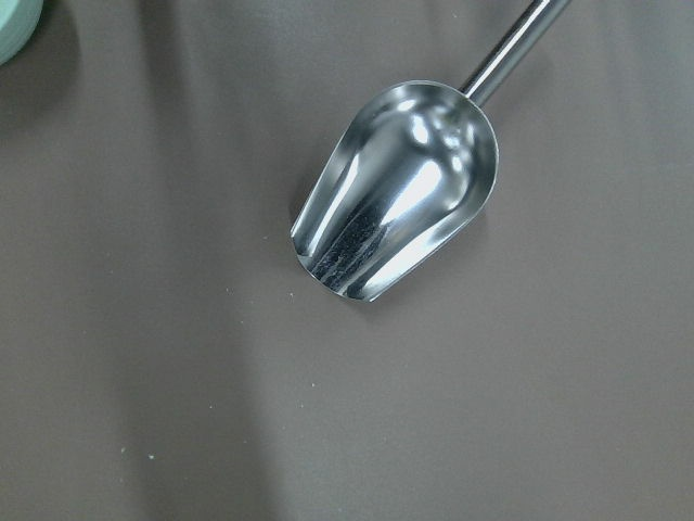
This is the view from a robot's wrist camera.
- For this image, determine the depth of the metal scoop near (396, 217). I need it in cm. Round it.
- 33 cm
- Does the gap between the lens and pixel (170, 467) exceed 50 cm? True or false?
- false
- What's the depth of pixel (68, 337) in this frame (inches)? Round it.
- 13 in
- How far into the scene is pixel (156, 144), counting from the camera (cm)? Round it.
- 34 cm
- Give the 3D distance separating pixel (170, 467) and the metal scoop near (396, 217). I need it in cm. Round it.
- 22 cm
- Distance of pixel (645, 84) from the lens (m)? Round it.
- 0.36 m
